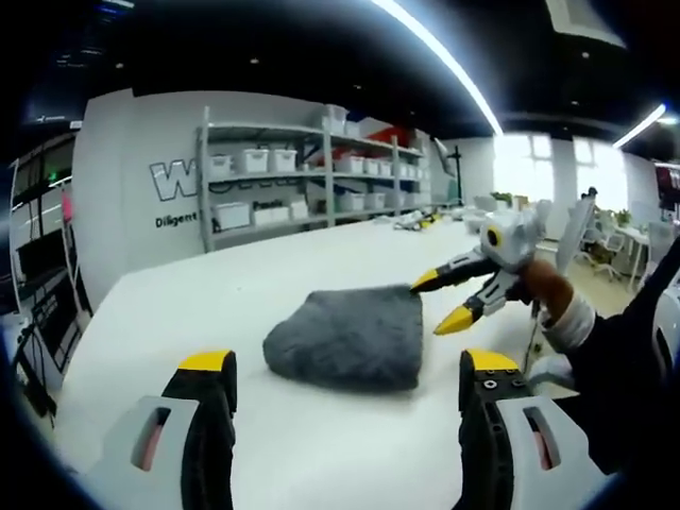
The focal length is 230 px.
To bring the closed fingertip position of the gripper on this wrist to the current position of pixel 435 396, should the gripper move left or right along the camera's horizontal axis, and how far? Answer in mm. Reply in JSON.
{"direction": "right", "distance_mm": 104}

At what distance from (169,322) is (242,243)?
8.427 ft

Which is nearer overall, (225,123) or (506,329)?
(506,329)

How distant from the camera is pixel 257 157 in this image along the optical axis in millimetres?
2044

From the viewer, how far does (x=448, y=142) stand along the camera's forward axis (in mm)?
5845

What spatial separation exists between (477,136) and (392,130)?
2.737m

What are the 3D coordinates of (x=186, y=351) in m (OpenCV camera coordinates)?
(-0.260, 0.160, 0.279)

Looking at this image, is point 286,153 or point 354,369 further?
point 286,153

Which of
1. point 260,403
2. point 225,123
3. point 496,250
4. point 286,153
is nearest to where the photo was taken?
point 260,403

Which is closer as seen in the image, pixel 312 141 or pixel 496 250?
pixel 496 250

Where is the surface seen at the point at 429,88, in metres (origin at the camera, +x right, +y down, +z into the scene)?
(1.484, -2.873, 2.943)

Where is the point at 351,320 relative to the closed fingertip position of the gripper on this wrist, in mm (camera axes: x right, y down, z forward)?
(11, 35, 159)

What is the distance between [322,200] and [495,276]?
3.361 meters

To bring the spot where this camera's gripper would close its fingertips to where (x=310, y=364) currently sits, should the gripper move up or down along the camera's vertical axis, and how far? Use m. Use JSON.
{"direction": "down", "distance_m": 0.073}

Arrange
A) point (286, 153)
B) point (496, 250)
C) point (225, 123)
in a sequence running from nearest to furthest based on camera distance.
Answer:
point (496, 250), point (225, 123), point (286, 153)

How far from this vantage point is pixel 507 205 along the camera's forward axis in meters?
3.212

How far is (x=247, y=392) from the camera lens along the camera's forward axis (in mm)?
217

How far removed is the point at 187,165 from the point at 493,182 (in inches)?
264.83

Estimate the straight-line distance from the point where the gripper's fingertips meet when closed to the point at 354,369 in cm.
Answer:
11.7

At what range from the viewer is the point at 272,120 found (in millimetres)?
2726

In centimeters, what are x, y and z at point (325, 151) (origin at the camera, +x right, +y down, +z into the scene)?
(-23.8, -129.2, 263.8)

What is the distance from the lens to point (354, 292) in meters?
0.351

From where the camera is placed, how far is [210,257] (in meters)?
0.895

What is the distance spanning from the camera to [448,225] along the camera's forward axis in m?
1.355

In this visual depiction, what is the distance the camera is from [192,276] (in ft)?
2.110

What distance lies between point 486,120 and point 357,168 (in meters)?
3.958

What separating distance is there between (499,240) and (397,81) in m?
3.791
